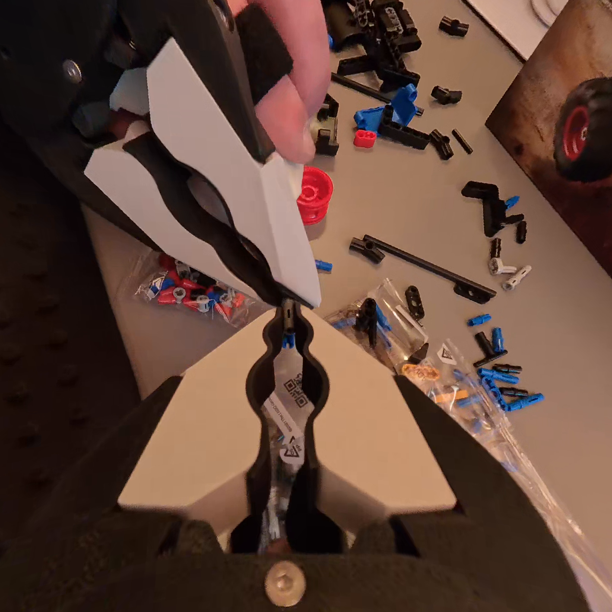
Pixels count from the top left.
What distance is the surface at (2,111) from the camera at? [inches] 5.0 in
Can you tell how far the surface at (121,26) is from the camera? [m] 0.111 m
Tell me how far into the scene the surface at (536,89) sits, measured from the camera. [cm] 26.2 cm
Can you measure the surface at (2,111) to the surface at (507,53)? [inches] 15.1 in
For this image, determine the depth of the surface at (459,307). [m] 0.236 m
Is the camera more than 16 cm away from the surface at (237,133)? no
